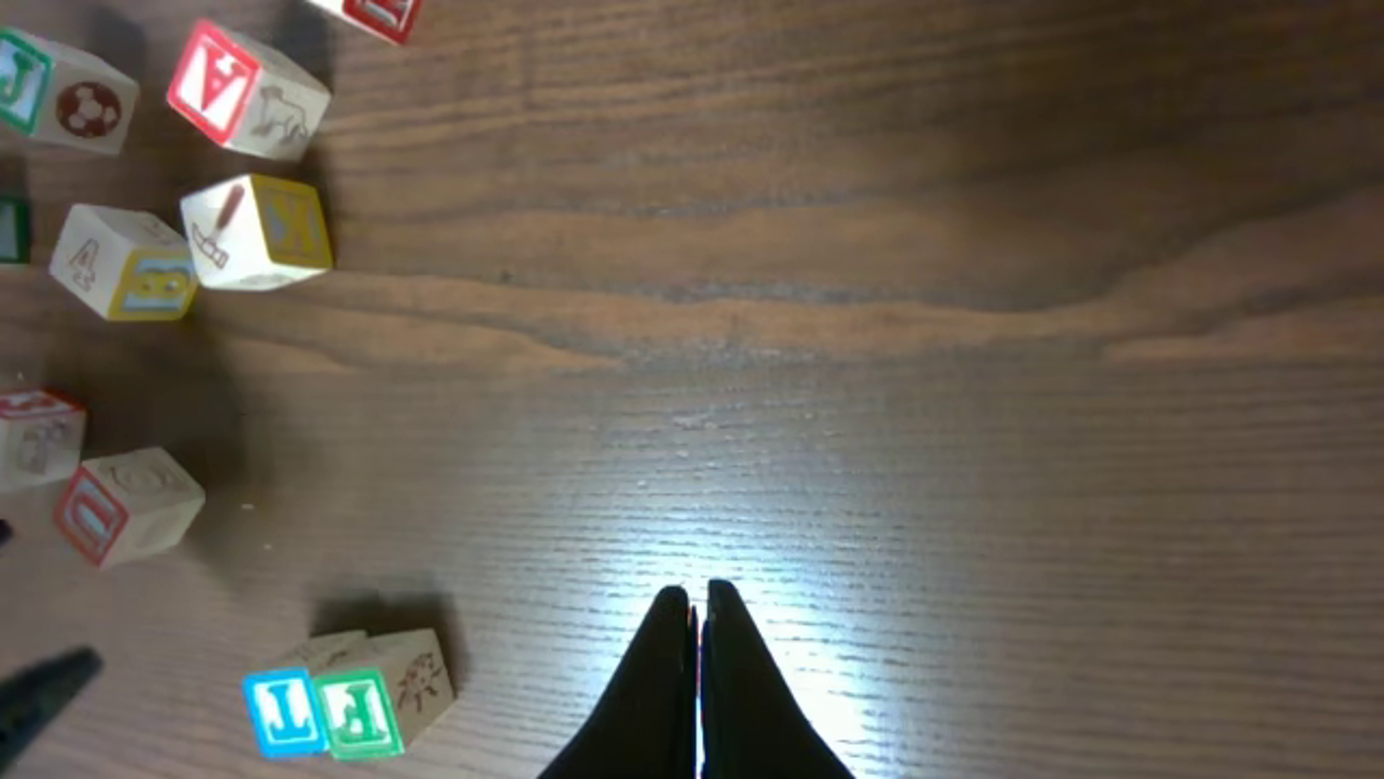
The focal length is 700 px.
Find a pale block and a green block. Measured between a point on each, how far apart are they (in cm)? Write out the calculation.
Pale block: at (122, 258), depth ≈ 23.6 cm
Green block: at (353, 693), depth ≈ 22.7 cm
Offset across the image ≈ 16.6 cm
Depth offset = 23.6 - 22.7 = 0.9 cm
Distance = √(offset across the image² + depth offset²) = √(16.6² + 0.9²) = 16.6 cm
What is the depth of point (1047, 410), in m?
0.193
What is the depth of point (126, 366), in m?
0.281
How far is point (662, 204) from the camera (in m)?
0.216
